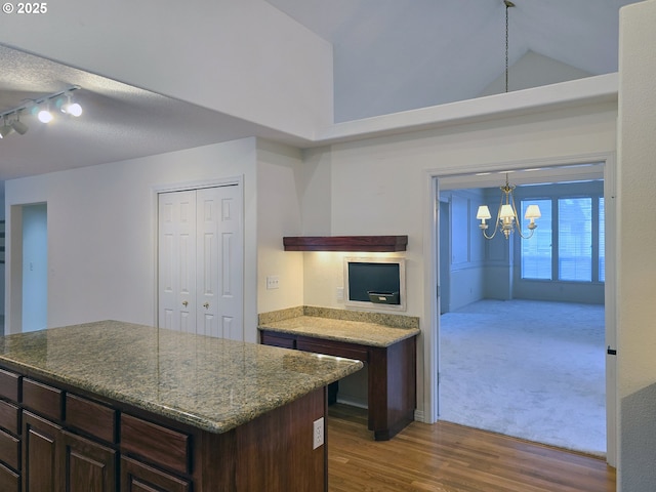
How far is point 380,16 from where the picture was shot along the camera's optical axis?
4.14 metres

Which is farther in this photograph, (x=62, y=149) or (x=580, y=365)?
(x=580, y=365)

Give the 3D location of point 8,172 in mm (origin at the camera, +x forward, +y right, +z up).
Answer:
(5781, -4150, 953)

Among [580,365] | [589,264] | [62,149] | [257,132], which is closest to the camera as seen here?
[257,132]

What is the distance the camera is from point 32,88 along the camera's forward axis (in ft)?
8.84

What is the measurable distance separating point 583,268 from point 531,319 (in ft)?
10.3

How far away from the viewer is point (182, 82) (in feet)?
9.42

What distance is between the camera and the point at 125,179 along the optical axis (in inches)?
195

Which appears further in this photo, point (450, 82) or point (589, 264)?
point (589, 264)

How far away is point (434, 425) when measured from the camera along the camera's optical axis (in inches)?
145

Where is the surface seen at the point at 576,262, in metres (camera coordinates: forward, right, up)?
(10.90, 6.09, -0.41)

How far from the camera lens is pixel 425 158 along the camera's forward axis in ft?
12.3

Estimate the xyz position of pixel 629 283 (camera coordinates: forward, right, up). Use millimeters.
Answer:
(1618, 1098, -136)

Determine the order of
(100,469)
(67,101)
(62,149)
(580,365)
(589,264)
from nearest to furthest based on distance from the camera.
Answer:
(100,469), (67,101), (62,149), (580,365), (589,264)

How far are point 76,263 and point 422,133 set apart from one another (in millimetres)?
4423

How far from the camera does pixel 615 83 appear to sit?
2.82m

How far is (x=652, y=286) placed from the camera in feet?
5.18

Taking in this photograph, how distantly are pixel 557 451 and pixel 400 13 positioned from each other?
3942 mm

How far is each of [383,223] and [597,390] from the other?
9.16 ft

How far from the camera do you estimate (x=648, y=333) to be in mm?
1583

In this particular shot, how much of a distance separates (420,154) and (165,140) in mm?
2263

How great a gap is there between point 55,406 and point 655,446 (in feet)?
8.02

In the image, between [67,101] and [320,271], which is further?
[320,271]
